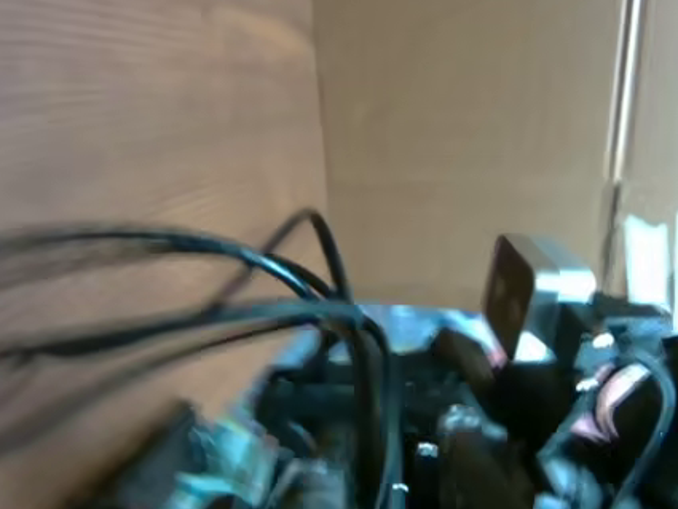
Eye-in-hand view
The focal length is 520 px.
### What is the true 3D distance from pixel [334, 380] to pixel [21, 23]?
Around 33.7 cm.

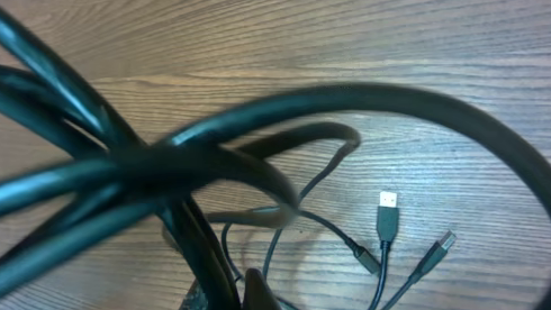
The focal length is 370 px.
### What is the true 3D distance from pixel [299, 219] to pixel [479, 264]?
Around 14.5 cm.

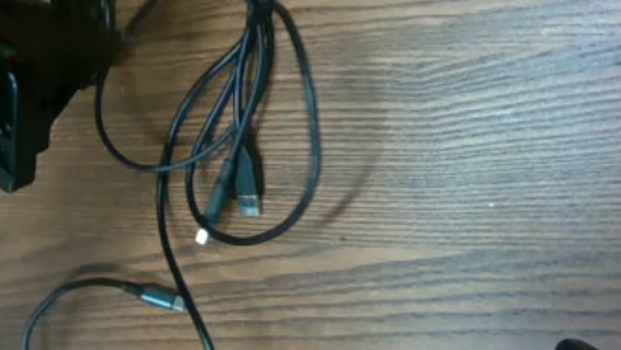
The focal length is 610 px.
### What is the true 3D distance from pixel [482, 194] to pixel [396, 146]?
Around 4.6 cm.

